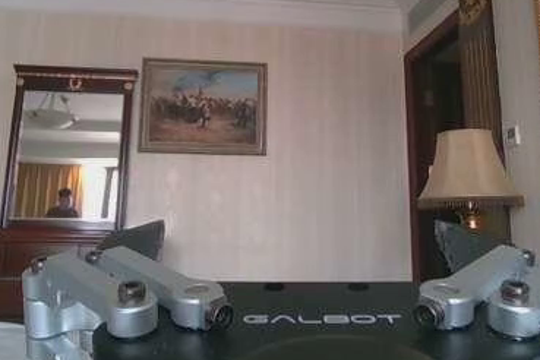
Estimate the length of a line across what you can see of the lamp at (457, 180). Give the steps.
Actual size: about 36.9 cm
Edge pixels: (418, 200), (500, 159)
Apparent size = sqrt((500 - 418)^2 + (200 - 159)^2) = 92 px
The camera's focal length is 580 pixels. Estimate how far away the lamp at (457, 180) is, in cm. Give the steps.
Distance from the camera = focal length * actual size / apparent size = 580 * 36.9 / 92 = 232.6 cm
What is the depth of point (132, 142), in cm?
348.1
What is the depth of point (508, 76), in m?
2.56
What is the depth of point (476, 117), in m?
2.81
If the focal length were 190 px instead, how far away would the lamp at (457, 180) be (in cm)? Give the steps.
Distance from the camera = focal length * actual size / apparent size = 190 * 36.9 / 92 = 76.2 cm
